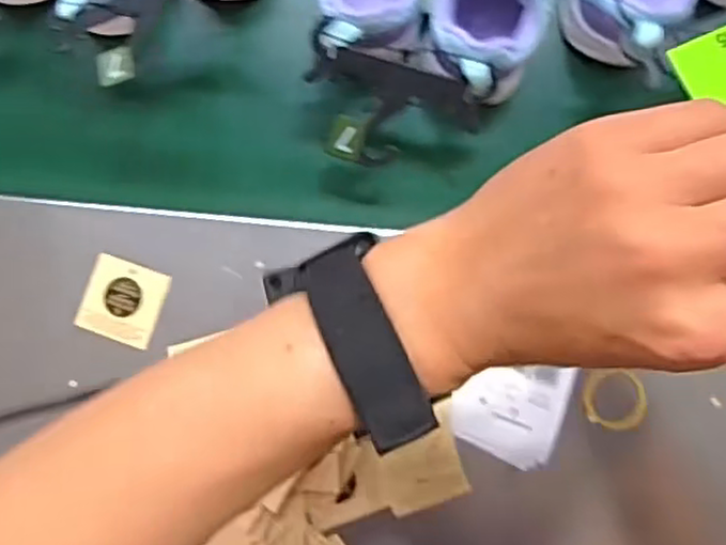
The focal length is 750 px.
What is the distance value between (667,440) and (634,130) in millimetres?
428

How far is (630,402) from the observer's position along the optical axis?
1.429 feet

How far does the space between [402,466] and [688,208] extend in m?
0.272

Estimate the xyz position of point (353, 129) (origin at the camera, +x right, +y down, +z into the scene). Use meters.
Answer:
(-0.006, -0.081, 0.415)

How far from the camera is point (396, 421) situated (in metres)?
0.239

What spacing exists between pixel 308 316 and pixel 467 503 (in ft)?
1.378

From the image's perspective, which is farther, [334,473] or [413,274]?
[334,473]

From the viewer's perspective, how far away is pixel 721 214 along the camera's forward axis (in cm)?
20.0

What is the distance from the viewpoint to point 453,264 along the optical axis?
0.241m

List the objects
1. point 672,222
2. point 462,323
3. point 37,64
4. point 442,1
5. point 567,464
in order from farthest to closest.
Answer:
1. point 567,464
2. point 37,64
3. point 442,1
4. point 462,323
5. point 672,222

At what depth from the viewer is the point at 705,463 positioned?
57.8 cm

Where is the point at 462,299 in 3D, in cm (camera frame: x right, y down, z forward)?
(3.0, 0.7, 23.9)

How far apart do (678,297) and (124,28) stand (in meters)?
0.311

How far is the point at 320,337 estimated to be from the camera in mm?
245

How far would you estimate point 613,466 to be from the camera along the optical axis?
0.606 m

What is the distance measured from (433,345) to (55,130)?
34.2 cm

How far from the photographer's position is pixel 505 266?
23.1 centimetres

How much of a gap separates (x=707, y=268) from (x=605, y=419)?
0.257 meters

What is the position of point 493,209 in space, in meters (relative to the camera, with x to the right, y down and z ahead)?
(0.040, -0.021, 0.239)

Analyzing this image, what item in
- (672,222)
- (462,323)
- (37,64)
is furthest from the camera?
(37,64)

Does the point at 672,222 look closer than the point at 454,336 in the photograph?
Yes

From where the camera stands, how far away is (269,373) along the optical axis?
24.3cm

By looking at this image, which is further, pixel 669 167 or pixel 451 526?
pixel 451 526
